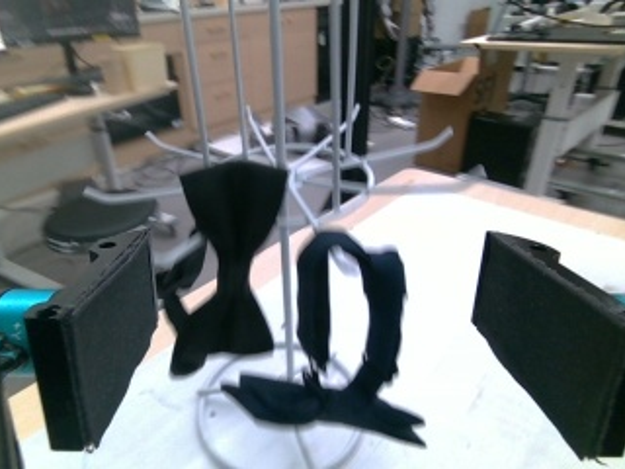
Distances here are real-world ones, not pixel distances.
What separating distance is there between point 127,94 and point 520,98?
3.129 m

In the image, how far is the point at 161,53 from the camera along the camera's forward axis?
1517mm

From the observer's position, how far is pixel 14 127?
3.548 feet

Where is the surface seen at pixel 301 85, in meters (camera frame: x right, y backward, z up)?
(-0.095, -3.431, 1.208)

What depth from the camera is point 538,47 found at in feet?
5.685

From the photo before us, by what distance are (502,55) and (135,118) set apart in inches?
83.67

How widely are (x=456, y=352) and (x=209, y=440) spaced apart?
23.2 cm

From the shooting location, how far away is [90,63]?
65.53 inches

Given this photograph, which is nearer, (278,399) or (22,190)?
(278,399)

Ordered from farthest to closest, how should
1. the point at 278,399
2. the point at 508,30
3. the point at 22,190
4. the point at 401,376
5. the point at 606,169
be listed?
the point at 606,169 > the point at 508,30 > the point at 22,190 > the point at 401,376 > the point at 278,399

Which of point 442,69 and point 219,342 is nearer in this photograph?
point 219,342

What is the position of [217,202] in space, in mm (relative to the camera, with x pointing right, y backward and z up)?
(-38, -168, 13)

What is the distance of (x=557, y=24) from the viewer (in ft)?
6.824

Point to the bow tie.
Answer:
[227, 264]

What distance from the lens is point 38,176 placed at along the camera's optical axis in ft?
5.260

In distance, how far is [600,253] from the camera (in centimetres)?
55.2

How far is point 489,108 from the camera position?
93.63 inches

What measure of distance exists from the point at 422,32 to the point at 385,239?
3.657 m
